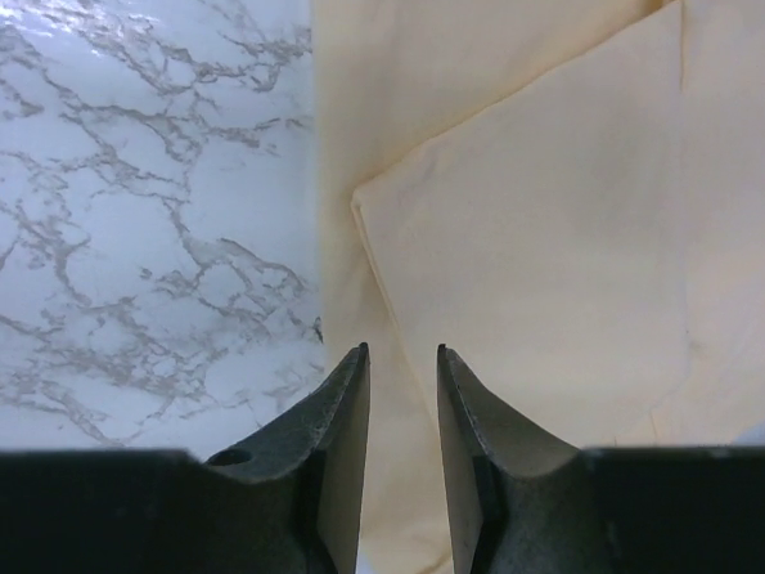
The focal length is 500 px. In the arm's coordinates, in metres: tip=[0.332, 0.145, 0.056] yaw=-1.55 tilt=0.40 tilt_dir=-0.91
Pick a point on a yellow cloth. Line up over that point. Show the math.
Yellow cloth: at (413, 57)
Where the gripper would land: (364, 281)
Gap right in the picture ≈ 0.019 m
Gap up in the picture ≈ 0.075 m
Picture right, in the arm's axes = (cos(yaw), sin(yaw)) = (cos(-1.55), sin(-1.55)) = (0.021, -1.000)
Picture up, in the arm's axes = (-sin(yaw), cos(yaw)) = (1.000, 0.021)
Move = gap right * picture right + gap up * picture up = 0.019 * (0.021, -1.000) + 0.075 * (1.000, 0.021) = (0.075, -0.017) m
New position = tip + move = (0.332, 0.145) + (0.075, -0.017) = (0.407, 0.128) m
Distance to move = sqrt(0.075^2 + (-0.017)^2) = 0.077 m
Lined up before the move (within 0.02 m)? 0.077 >= 0.02, so no
